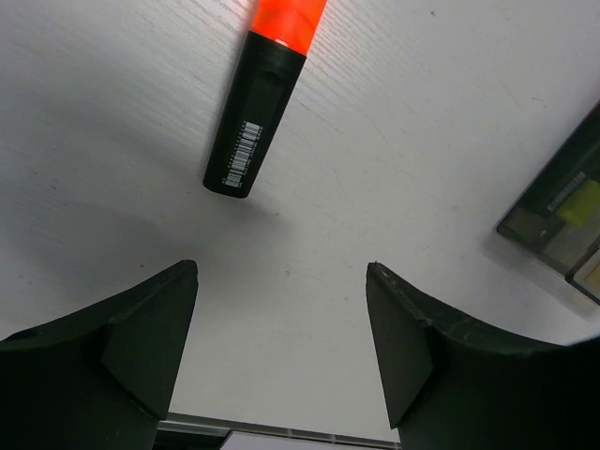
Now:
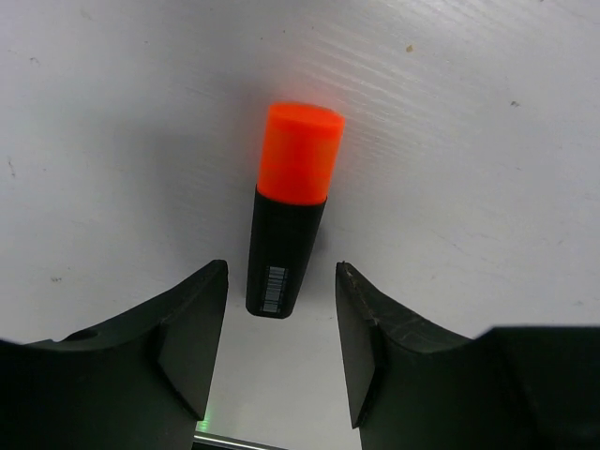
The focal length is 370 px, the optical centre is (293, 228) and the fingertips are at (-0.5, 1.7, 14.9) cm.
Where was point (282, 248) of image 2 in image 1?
[263, 99]
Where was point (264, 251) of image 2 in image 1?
[244, 101]
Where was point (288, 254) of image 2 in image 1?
[266, 109]
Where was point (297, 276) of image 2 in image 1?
[267, 140]
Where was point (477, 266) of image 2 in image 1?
[397, 162]
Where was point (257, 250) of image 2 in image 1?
[236, 103]
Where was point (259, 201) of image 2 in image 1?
[250, 41]
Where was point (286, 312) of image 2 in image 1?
[245, 190]
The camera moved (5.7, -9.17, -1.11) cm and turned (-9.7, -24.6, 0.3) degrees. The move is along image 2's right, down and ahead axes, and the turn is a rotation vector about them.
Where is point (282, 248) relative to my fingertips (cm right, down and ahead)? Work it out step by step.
Same point in image 1: (263, 99)
Lens distortion: small
Without the rotation = (263, 99) rotated by (9.7, 24.6, -0.3) degrees = (431, 11)
Shift in y = 11 − 248 = -237 px
Pixels from centre = 11 − 228 = -217 px
Depth = (focal length × move down − pixels from centre × move ahead) ÷ shift = (370 × (-9.17) − (-217) × (-1.11)) ÷ (-237) = (-3392.9 − 240.87) ÷ (-237) = -3633.77 ÷ (-237) = 15.3 cm
Right of the camera = (x − centre x) × depth ÷ focal length = (282 − 293) × 15.3 ÷ 370 = -0.5 cm
Down from the camera = (y − centre y) × depth ÷ focal length = (248 − 228) × 15.3 ÷ 370 = 0.8 cm
Offset = (right, down, depth) − fingertips = (-0.5, 0.8, 15.3) − (-0.5, 1.7, 14.9) = (0.0, -0.9, 0.4) cm
Between the fingers? maybe
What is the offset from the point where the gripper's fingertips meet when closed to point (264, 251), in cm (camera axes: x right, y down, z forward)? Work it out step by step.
Same point in image 1: (244, 101)
Lens distortion: small
Without the rotation = (244, 101) rotated by (9.7, 24.6, -0.3) degrees = (409, 18)
Shift in y = 18 − 251 = -233 px
Pixels from centre = 18 − 228 = -210 px
Depth = (focal length × move down − pixels from centre × move ahead) ÷ shift = (370 × (-9.17) − (-210) × (-1.11)) ÷ (-233) = (-3392.9 − 233.1) ÷ (-233) = -3626 ÷ (-233) = 15.6 cm
Right of the camera = (x − centre x) × depth ÷ focal length = (264 − 293) × 15.6 ÷ 370 = -1.2 cm
Down from the camera = (y − centre y) × depth ÷ focal length = (251 − 228) × 15.6 ÷ 370 = 1.0 cm
Offset = (right, down, depth) − fingertips = (-1.2, 1.0, 15.6) − (-0.5, 1.7, 14.9) = (-0.7, -0.7, 0.7) cm
Between the fingers? maybe
